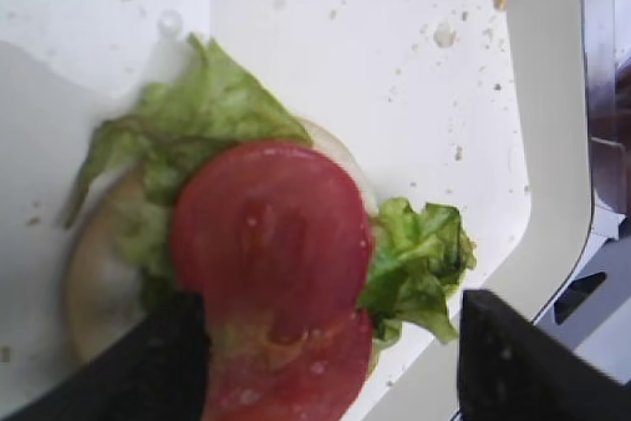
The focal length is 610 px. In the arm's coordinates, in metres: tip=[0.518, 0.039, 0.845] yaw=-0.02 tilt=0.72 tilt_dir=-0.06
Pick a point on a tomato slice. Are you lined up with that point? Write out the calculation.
Tomato slice: pixel (271, 241)
Where the gripper would land if lowered vertically: (268, 290)
Error right in the picture ≈ 0.003 m
Error up in the picture ≈ 0.011 m
Picture right, in the arm's axes = (cos(yaw), sin(yaw)) = (cos(-0.02), sin(-0.02)) = (1.000, -0.020)
Picture up, in the arm's axes = (-sin(yaw), cos(yaw)) = (0.020, 1.000)
Move = error right * picture right + error up * picture up = 0.003 * (1.000, -0.020) + 0.011 * (0.020, 1.000) = (0.003, 0.011) m
New position = tip + move = (0.518, 0.039) + (0.003, 0.011) = (0.521, 0.050) m
Distance to move = sqrt(0.003^2 + 0.011^2) = 0.011 m
Lined up (within 0.02 m)? 0.011 < 0.02, so yes
